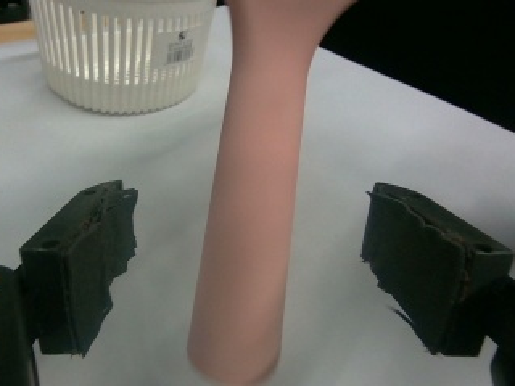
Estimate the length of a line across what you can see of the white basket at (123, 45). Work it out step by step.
True size ≈ 13.5 cm
Edge pixels: (41, 57), (201, 57)
Apparent size = 201 - 41 = 160 px
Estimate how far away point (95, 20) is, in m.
0.244
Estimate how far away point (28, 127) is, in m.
0.270
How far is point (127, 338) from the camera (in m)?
0.168
